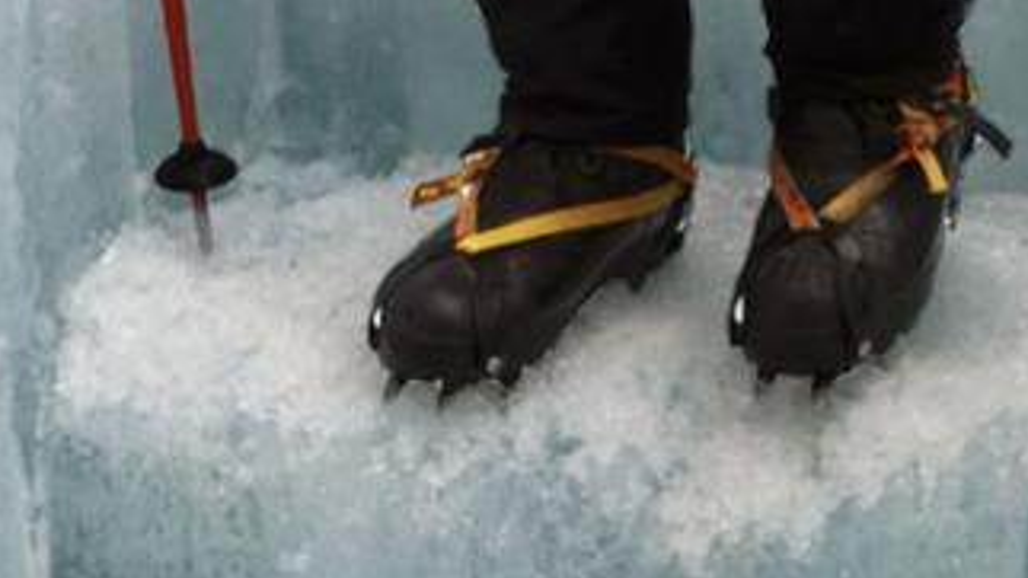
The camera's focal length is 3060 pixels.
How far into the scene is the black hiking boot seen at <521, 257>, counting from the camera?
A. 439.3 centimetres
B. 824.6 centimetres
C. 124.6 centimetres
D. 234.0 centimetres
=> D
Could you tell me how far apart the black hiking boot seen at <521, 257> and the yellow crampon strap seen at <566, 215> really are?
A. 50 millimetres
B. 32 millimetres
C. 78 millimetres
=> A
